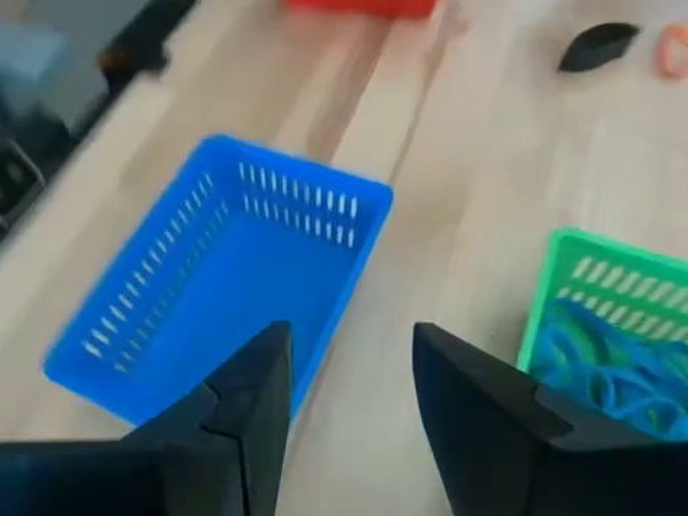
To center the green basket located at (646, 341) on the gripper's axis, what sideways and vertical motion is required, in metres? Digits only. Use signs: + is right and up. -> (+0.162, -0.066)
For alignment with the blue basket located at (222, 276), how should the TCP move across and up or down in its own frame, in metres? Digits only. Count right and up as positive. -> (-0.062, -0.052)
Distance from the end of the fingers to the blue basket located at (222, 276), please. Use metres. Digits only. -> 0.186
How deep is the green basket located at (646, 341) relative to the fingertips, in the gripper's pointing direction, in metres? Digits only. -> 0.113
